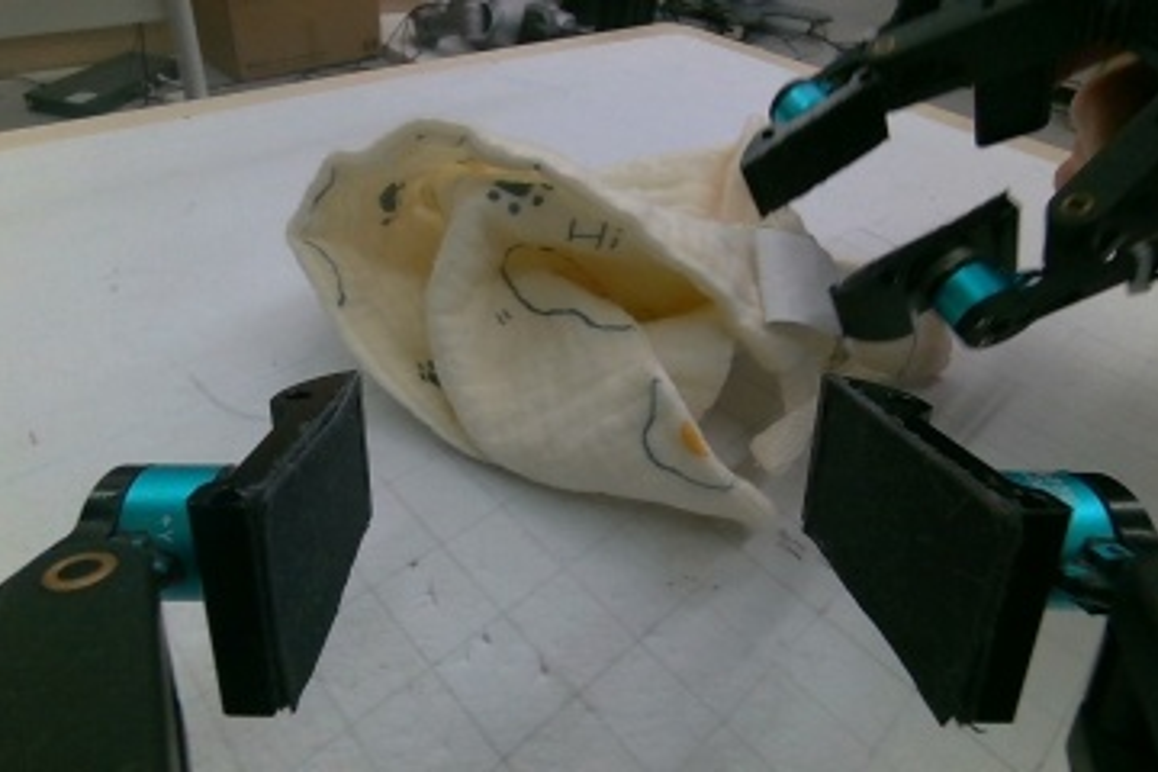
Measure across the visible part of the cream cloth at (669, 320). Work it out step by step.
Physical span ≈ 20.5 cm
Edges: (289, 247), (934, 371)
Apparent span = √((934 - 289)² + (371 - 247)²) = 657 px
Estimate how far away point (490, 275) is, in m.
0.191
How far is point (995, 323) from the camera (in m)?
0.147
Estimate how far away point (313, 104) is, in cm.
37.8
